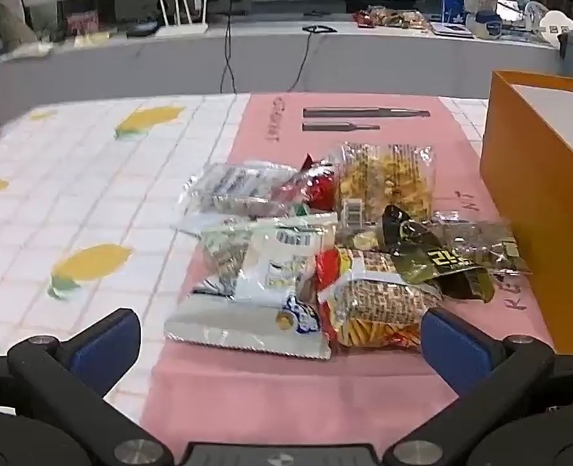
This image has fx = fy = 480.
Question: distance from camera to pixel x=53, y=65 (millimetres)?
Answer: 1609 mm

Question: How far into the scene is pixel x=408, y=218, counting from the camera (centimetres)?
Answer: 37.0 cm

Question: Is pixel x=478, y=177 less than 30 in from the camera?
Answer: Yes

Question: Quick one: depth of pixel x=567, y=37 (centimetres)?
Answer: 139.2 cm

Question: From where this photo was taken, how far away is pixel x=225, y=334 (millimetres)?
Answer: 304 mm

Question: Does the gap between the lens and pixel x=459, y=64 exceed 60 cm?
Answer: Yes

